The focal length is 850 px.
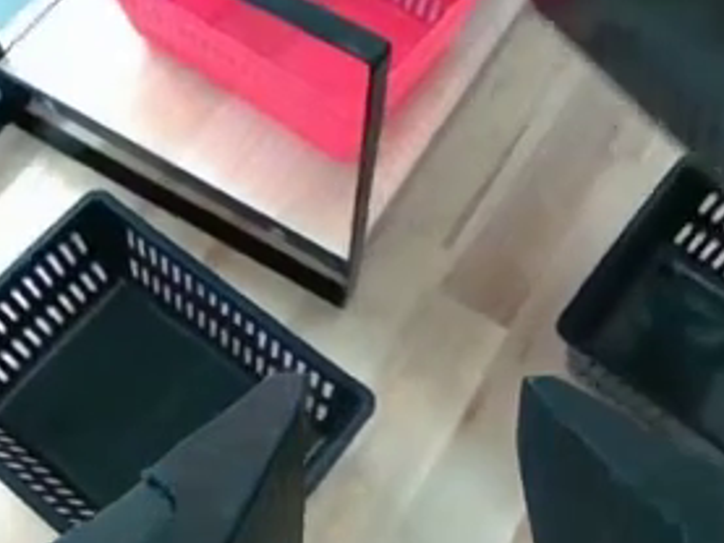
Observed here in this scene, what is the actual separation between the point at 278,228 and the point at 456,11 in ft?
0.40

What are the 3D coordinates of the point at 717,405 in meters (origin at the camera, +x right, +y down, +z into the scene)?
(0.166, 0.063, 0.396)

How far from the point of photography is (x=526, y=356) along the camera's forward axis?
0.41 m

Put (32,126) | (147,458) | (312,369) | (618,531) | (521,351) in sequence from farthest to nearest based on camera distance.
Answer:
1. (32,126)
2. (521,351)
3. (147,458)
4. (312,369)
5. (618,531)

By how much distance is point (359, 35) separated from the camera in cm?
25.0

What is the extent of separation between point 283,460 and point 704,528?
0.04m

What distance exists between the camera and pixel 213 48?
36.6cm

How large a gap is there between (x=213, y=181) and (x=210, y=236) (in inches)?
1.90

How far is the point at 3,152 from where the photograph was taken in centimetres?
44.1

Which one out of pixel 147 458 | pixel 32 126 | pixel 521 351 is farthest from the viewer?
pixel 32 126

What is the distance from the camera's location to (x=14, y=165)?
0.44m

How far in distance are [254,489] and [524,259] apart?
1.201 ft

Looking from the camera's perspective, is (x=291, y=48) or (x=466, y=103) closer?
(x=291, y=48)

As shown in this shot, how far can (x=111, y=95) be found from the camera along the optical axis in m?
0.40

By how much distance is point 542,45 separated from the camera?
1.594 feet

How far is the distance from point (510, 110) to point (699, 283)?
13.5 cm

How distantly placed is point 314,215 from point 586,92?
19.0cm

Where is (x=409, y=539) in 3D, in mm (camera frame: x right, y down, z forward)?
(20, 116, 366)

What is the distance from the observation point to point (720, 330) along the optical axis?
412 mm

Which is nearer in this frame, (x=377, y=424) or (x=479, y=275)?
(x=377, y=424)

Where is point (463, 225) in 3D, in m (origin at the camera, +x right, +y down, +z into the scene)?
(0.052, -0.023, 0.433)

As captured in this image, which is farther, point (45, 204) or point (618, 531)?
point (45, 204)

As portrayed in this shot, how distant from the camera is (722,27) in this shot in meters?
0.33
